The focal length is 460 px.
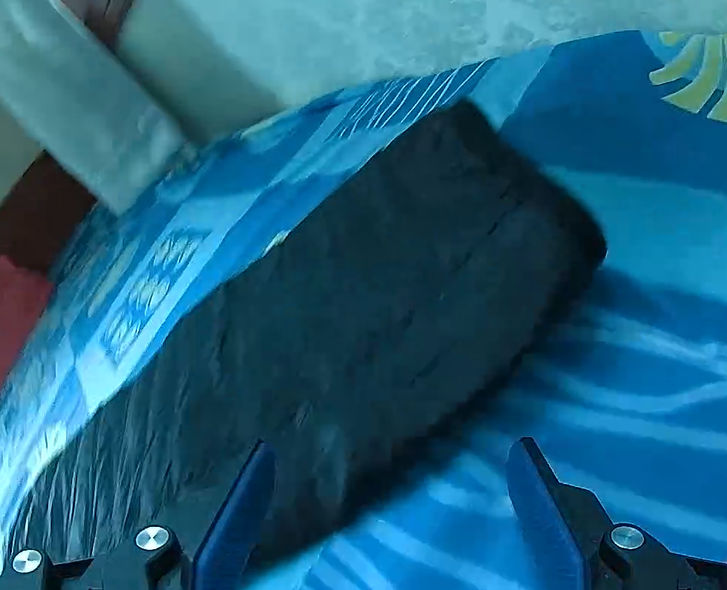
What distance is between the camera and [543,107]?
196mm

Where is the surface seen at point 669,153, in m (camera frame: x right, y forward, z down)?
(0.112, 0.137, -0.056)

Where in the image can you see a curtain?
(41, 54)

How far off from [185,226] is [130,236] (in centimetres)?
31.1

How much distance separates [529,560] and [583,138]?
0.525ft

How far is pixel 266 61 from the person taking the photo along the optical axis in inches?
16.92

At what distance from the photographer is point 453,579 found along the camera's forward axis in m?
0.102

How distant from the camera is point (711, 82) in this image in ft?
0.456

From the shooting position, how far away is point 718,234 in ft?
0.358

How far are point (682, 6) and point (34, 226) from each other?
73.91 inches

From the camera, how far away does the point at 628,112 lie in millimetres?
160

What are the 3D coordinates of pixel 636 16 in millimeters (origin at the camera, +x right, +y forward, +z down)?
(146, 186, -160)

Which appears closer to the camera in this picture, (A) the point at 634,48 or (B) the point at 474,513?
(B) the point at 474,513

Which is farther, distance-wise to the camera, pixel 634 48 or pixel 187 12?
pixel 187 12

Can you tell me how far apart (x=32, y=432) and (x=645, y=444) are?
65.7 cm

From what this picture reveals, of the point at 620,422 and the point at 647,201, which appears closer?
the point at 620,422

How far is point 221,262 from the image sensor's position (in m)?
0.322

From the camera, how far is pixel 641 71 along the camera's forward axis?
167mm
